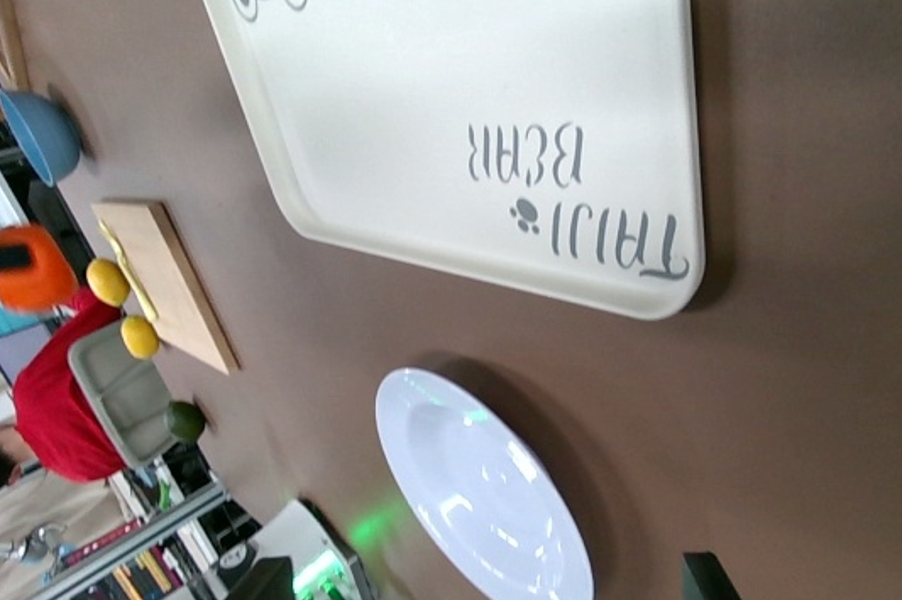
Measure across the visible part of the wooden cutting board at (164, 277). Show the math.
True size ~ 24.3 cm
Opposite edges: (126, 202), (211, 366)
Apparent size = sqrt((211 - 126)**2 + (366 - 202)**2) = 185 px
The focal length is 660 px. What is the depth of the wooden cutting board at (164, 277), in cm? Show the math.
Distance from the camera = focal length * true size / apparent size = 660 * 24.3 / 185 = 86.7 cm
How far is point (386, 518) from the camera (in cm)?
73.2
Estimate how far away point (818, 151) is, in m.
0.22
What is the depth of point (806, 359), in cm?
26.4
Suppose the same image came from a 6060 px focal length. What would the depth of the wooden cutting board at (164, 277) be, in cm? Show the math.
Distance from the camera = focal length * true size / apparent size = 6060 * 24.3 / 185 = 796.0 cm
